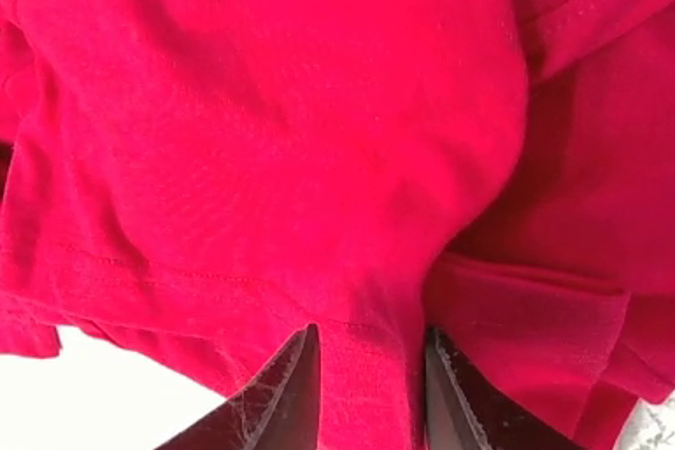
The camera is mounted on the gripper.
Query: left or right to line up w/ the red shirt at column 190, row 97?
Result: left
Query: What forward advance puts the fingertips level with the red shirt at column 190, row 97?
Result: 2.1 in
